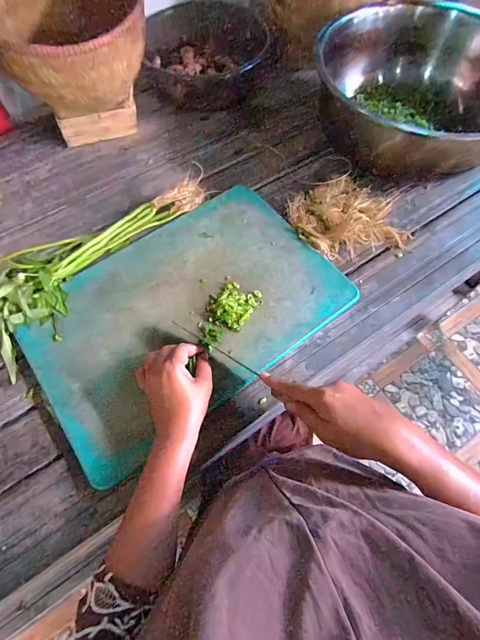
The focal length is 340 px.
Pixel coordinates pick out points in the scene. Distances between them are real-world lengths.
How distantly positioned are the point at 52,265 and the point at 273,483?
44.7cm

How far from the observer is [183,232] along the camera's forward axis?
568mm

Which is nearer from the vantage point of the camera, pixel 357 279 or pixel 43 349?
pixel 43 349

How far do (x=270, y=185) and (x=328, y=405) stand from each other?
0.44m

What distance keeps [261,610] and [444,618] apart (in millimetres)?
94

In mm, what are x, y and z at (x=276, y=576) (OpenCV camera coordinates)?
(22, 157, 207)

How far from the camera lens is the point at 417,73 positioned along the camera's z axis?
639mm

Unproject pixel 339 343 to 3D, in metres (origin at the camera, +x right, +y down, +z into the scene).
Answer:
(0.146, 0.035, 0.500)

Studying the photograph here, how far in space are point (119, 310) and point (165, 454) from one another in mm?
226

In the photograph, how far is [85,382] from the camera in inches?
17.77

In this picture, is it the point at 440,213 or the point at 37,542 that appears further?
the point at 440,213

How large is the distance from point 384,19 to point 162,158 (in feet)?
1.52

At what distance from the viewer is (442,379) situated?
1419 mm

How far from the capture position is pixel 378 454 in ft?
1.07

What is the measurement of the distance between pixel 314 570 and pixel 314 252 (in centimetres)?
43.1

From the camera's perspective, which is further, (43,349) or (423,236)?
(423,236)

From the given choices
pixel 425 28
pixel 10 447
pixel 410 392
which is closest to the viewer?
pixel 10 447

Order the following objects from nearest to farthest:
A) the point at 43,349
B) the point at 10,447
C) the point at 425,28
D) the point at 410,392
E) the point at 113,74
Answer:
the point at 10,447 → the point at 43,349 → the point at 113,74 → the point at 425,28 → the point at 410,392

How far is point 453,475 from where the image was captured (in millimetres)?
314

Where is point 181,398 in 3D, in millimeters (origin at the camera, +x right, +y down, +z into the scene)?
(-69, 92, 395)

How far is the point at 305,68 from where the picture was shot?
2.150 feet

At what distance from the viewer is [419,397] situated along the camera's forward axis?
139.8cm

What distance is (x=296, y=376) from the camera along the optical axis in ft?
1.54
